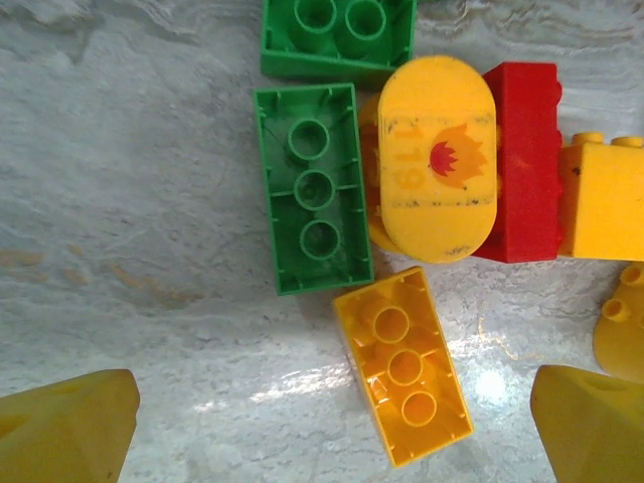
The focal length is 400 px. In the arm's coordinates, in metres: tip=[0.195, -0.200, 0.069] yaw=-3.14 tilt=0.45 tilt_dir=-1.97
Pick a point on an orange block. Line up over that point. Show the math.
Orange block: at (404, 367)
Going straight down, the gripper lands at: (304, 330)
Offset right in the image: about 0.033 m
Offset up in the image: about -0.010 m
Image right, in the arm's axes = (cos(yaw), sin(yaw)) = (cos(-3.14), sin(-3.14)) = (-1.000, -0.002)
Image up, in the arm's axes = (-sin(yaw), cos(yaw)) = (0.002, -1.000)
Move = offset right * image right + offset up * image up = 0.033 * (-1.000, -0.002) + (-0.010) * (0.002, -1.000) = (-0.033, 0.010) m
Goal = tip + move = (0.195, -0.200) + (-0.033, 0.010) = (0.162, -0.190) m
Length of the move = sqrt((-0.033)^2 + 0.010^2) = 0.034 m
Lined up before moving (within 0.02 m)? 0.034 >= 0.02, so no
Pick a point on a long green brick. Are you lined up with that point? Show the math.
Long green brick: at (307, 125)
Going straight down, the gripper lands at: (304, 330)
Offset right in the image: about -0.001 m
Offset up in the image: about 0.071 m
Image right, in the arm's axes = (cos(yaw), sin(yaw)) = (cos(-3.14), sin(-3.14)) = (-1.000, -0.002)
Image up, in the arm's axes = (-sin(yaw), cos(yaw)) = (0.002, -1.000)
Move = offset right * image right + offset up * image up = -0.001 * (-1.000, -0.002) + 0.071 * (0.002, -1.000) = (0.001, -0.071) m
Goal = tip + move = (0.195, -0.200) + (0.001, -0.071) = (0.196, -0.271) m
Length of the move = sqrt(0.001^2 + (-0.071)^2) = 0.071 m
Lined up (within 0.02 m)? 0.071 >= 0.02, so no
